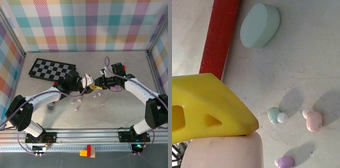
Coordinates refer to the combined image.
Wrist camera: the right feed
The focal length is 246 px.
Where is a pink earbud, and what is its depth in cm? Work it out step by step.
Pixel: (313, 121)
Edges: (310, 109), (317, 130)
Size in pixels = sqrt((317 - 310)^2 + (130 - 109)^2) = 22 px
Actual size: about 2.3 cm
Distance from the camera = focal length * actual size / size in pixels = 246 * 2.3 / 22 = 25.7 cm
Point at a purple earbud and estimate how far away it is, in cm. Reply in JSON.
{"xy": [284, 162], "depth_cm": 29.3}
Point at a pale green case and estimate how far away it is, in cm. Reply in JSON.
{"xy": [260, 25], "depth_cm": 29.5}
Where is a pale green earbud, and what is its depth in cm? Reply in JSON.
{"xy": [274, 115], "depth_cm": 30.1}
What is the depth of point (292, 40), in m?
0.283
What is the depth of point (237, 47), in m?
0.382
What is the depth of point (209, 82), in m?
0.098
